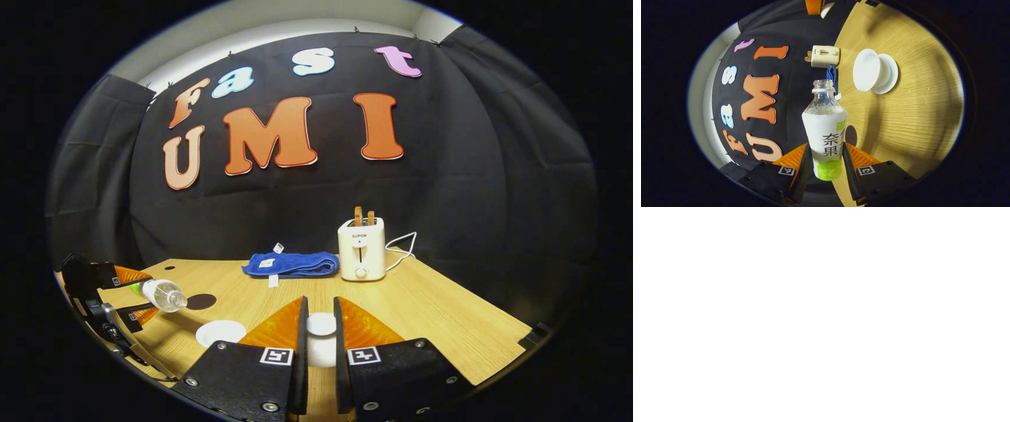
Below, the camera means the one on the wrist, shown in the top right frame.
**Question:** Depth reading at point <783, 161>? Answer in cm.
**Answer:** 8.0 cm

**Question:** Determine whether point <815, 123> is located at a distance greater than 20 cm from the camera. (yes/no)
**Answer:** no

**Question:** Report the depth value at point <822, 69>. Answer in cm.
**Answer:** 64.3 cm

